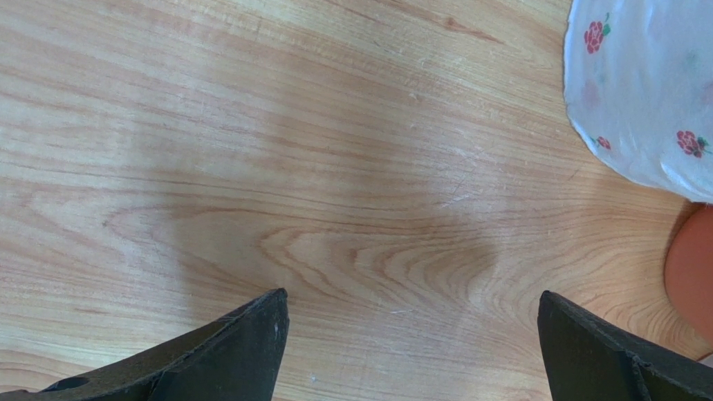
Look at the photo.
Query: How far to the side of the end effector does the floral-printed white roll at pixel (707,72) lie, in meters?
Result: right: 0.069 m
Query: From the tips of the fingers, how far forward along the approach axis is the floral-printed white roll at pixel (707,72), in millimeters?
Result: ~17 mm
